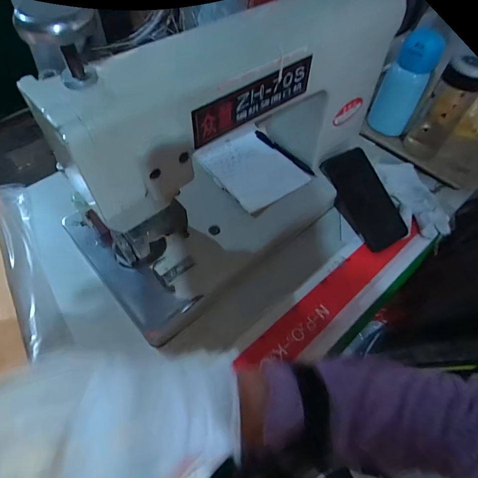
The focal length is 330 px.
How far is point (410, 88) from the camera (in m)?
0.595
